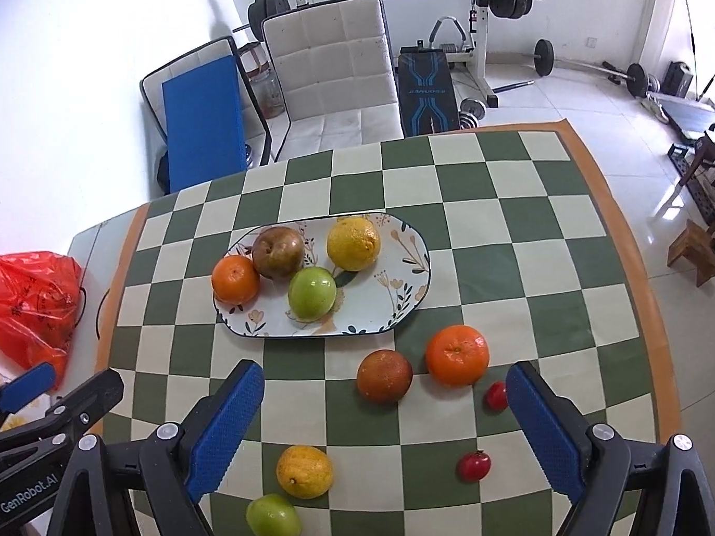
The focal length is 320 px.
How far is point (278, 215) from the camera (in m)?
0.460
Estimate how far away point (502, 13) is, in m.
1.233
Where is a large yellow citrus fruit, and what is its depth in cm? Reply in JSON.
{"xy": [352, 239], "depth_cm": 34.5}
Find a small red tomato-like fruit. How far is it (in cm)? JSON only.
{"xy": [474, 464], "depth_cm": 26.4}
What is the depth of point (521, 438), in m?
0.287
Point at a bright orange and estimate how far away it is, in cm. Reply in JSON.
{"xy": [456, 352], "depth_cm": 29.4}
